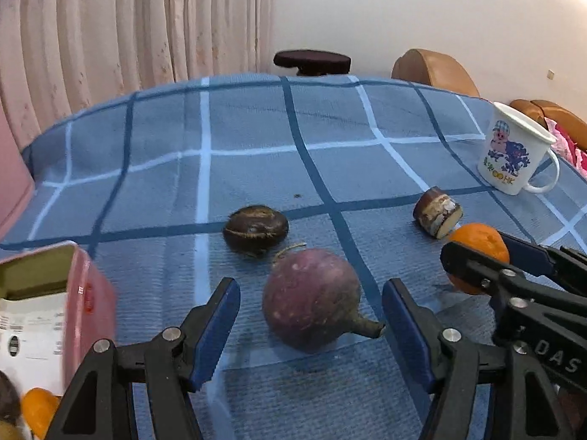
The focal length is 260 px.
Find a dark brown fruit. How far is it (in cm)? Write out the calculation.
Position in the image: (255, 228)
Edge pixels: (227, 244), (283, 214)
Size in the image = √((283 - 227)² + (244 - 214)²) = 64 px
True size ≈ 4.2 cm
Depth = focal length × true size / size in the image = 260 × 4.2 / 64 = 17.1 cm
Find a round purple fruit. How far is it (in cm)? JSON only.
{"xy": [312, 300], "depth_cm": 10.6}
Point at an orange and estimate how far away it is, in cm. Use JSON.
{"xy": [478, 238], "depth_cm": 12.9}
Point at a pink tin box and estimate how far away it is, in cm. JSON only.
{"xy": [92, 295], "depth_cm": 10.5}
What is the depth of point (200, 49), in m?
1.26
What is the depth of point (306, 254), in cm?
12.2
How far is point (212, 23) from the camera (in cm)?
127.7
